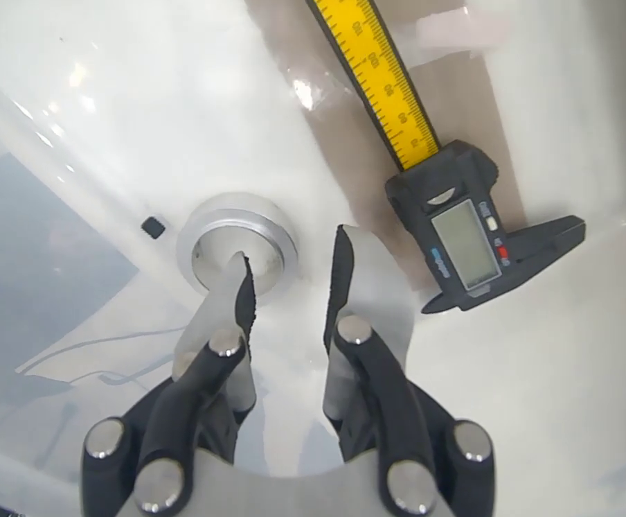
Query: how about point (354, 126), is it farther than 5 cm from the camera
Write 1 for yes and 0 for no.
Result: 1
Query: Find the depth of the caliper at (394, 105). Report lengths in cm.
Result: 10.6 cm.
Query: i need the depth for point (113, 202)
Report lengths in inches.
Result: 5.0 in.
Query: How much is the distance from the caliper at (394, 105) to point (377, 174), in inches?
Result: 1.0 in.
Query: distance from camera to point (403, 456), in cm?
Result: 6.1 cm.
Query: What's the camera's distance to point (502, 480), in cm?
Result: 28.3 cm.
